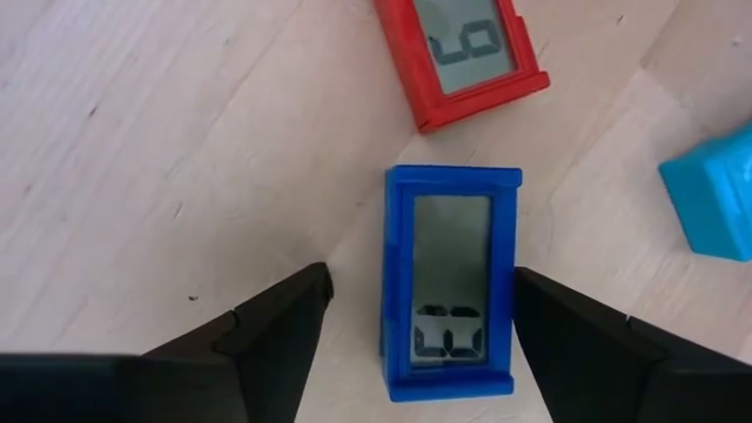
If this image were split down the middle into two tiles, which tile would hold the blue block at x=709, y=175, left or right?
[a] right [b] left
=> a
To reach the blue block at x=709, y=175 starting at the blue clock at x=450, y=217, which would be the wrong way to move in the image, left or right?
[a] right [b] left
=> b
